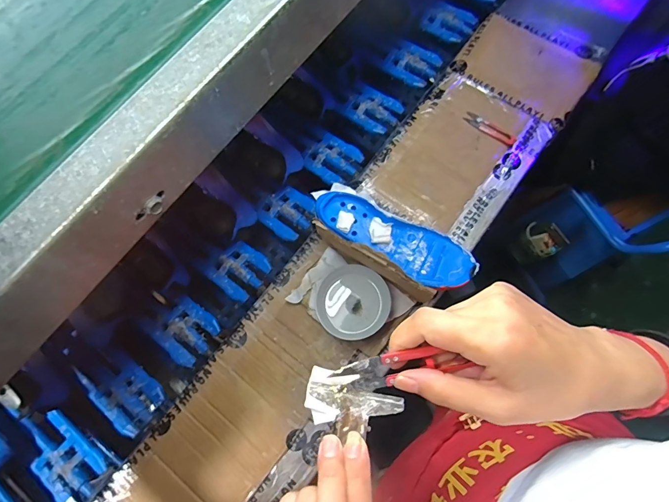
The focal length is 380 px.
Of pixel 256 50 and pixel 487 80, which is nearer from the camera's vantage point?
pixel 256 50

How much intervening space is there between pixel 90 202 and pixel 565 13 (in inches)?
39.73

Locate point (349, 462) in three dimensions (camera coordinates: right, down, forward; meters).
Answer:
(0.009, 0.122, 0.212)

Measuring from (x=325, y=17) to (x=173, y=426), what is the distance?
0.59m

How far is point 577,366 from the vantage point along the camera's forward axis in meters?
0.20

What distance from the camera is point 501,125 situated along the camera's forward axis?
70.7cm

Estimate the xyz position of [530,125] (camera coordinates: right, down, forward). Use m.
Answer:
(0.366, -0.232, 0.704)

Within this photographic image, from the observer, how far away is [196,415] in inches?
22.73

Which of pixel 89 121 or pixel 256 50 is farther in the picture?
pixel 256 50

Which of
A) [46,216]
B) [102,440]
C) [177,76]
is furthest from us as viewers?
[102,440]

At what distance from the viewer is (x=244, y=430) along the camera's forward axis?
57.3cm

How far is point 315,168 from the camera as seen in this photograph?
2.426 ft

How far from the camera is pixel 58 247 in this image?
273 mm

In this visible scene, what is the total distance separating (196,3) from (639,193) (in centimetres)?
94.9

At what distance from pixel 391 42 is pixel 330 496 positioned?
0.86 m

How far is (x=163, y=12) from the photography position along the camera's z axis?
0.32 m

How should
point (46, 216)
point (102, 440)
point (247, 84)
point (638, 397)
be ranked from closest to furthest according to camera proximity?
point (638, 397) < point (46, 216) < point (247, 84) < point (102, 440)

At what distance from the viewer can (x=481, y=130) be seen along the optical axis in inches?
27.74

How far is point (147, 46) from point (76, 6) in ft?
0.28

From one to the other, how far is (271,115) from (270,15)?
17.11 inches

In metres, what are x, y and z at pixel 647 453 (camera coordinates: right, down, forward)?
(0.175, 0.113, 0.207)

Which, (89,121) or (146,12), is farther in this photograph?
(146,12)

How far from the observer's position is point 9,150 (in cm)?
28.7
